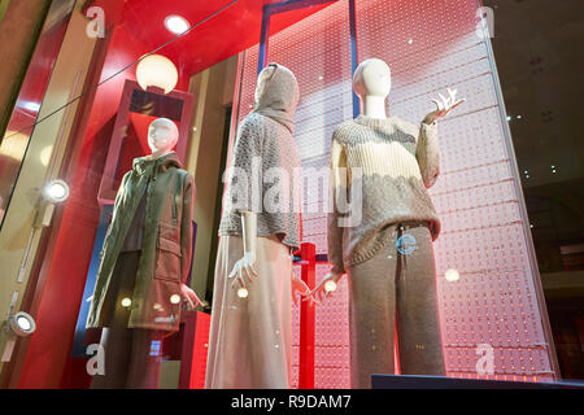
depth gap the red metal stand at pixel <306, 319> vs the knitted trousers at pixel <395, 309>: 0.57 meters.
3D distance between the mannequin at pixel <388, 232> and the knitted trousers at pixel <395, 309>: 0.34 meters.
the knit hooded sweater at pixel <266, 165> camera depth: 2.62 meters.
